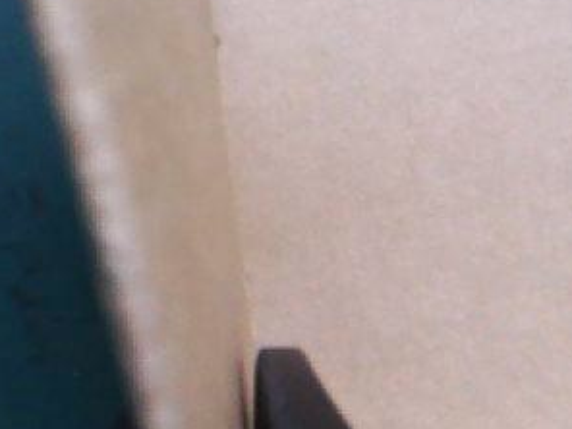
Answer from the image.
- What is the depth value of the spot at pixel (2,389)?
[A] 10.0 cm
[B] 30.7 cm
[C] 17.5 cm
[D] 53.7 cm
- [C] 17.5 cm
- What's the 3D distance the spot at pixel (45,375) to the spot at pixel (149,381)?
[A] 3.8 cm
[B] 7.5 cm
- [B] 7.5 cm
- Depth of the spot at pixel (45,375) from the viewer?
[A] 17.5 cm
[B] 11.8 cm
- [A] 17.5 cm
- quick q: the spot at pixel (149,381) farther from cam than the spot at pixel (37,298)?
[A] Yes
[B] No
- [B] No
- What's the z-distance of the spot at pixel (51,337) from the camera?
[A] 8.6 cm
[B] 17.3 cm
- [B] 17.3 cm
